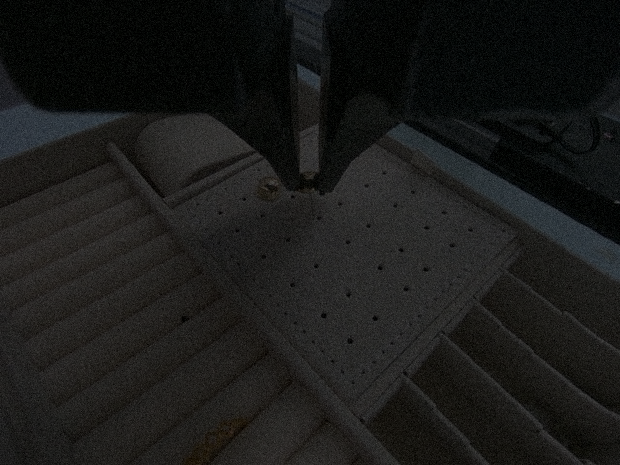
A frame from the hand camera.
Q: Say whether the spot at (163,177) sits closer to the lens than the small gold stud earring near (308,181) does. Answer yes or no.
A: No.
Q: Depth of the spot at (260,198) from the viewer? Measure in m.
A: Its depth is about 0.160 metres.
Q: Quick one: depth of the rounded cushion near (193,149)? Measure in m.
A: Its depth is about 0.171 metres.
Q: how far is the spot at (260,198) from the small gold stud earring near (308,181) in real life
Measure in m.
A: Close to 0.038 metres.
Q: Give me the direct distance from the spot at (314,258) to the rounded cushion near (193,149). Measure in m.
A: Close to 0.077 metres.
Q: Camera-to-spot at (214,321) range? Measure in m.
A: Maybe 0.130 metres.
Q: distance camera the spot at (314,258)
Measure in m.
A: The camera is 0.142 metres from the spot at (314,258).
